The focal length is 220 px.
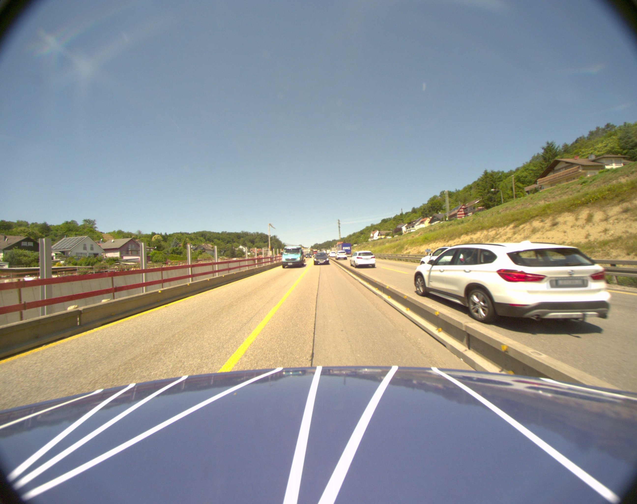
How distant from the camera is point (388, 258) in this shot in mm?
32902

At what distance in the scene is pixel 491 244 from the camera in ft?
67.0

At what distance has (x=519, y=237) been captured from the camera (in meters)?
18.2

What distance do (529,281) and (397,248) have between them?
4309 cm

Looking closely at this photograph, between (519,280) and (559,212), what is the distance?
21.2m

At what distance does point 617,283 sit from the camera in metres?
2.56

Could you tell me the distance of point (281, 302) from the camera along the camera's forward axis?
745 cm

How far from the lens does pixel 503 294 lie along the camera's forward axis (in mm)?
3773

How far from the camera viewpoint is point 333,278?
44.1 ft

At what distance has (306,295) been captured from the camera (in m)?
8.57

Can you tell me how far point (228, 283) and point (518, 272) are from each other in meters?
11.8

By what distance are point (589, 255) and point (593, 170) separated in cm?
7239

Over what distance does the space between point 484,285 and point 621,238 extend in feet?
48.0

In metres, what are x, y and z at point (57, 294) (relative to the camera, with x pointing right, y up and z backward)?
(-32.45, -4.97, -27.68)

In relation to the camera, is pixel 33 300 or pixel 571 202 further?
pixel 33 300

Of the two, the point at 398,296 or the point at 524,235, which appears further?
the point at 524,235

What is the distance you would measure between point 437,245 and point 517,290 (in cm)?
2974

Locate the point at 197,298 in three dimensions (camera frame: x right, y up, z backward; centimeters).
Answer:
(-482, -172, -879)

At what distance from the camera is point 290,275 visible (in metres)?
16.2

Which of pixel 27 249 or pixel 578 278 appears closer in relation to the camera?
pixel 578 278

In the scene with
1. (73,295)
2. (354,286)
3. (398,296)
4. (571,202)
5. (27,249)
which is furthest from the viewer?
(27,249)

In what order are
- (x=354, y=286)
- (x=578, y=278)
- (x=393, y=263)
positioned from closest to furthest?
(x=578, y=278)
(x=354, y=286)
(x=393, y=263)

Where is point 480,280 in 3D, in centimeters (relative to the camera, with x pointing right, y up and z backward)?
(315, -51, -439)
